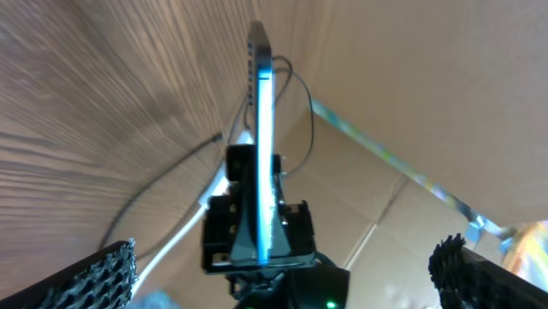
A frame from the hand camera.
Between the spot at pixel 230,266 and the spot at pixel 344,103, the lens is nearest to the spot at pixel 230,266.
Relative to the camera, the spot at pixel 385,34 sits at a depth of 625 millimetres.
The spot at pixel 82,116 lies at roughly 251 millimetres from the camera.
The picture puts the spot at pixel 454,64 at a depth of 578 millimetres.
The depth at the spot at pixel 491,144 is 677 millimetres.
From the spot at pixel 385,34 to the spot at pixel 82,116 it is 602 millimetres.
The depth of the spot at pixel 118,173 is 347 millimetres.
